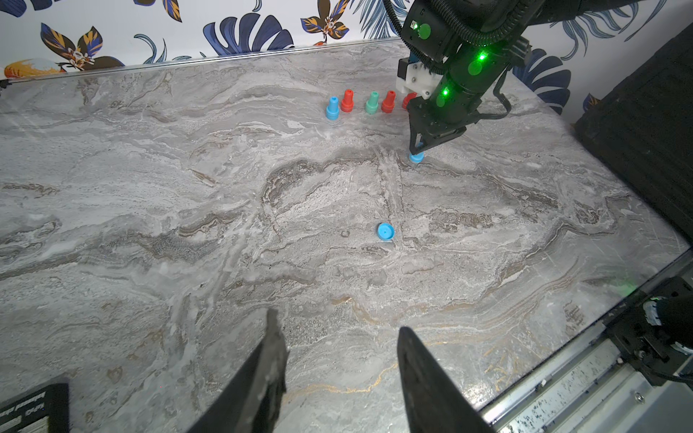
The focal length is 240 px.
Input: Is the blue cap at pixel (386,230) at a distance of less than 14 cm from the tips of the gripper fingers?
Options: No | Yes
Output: No
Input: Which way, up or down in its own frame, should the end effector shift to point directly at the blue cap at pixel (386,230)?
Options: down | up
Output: down
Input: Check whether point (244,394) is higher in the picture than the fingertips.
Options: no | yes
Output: no
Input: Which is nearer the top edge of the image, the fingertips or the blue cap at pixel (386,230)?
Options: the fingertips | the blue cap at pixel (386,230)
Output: the blue cap at pixel (386,230)
